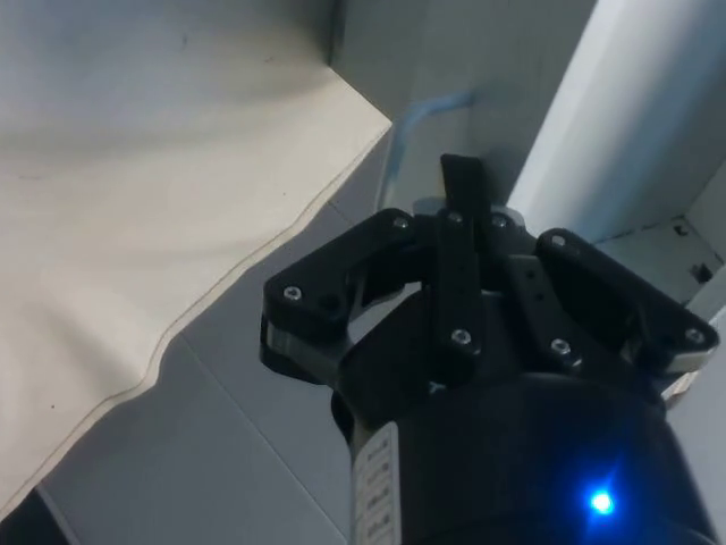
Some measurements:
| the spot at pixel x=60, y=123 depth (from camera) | 432mm |
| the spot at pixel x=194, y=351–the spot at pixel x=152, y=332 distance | 724mm |
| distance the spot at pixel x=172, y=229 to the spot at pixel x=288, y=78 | 157mm |
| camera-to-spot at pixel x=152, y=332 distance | 653mm |
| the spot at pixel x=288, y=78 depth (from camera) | 548mm |
